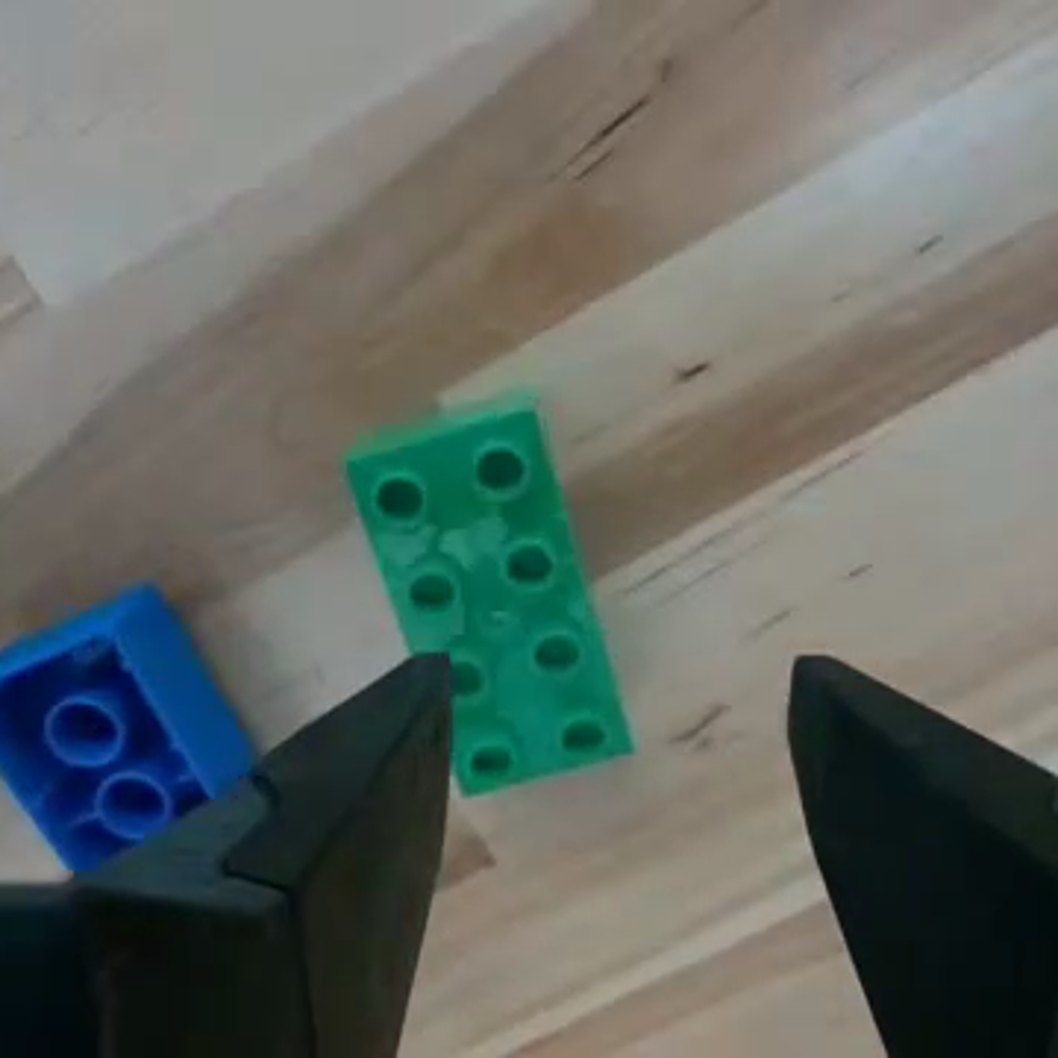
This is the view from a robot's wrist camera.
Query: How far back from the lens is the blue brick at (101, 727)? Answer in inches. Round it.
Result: Approximately 6 in.
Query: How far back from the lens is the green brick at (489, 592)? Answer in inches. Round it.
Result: Approximately 6 in.
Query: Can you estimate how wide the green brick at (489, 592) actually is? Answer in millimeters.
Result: Somewhere near 30 mm.
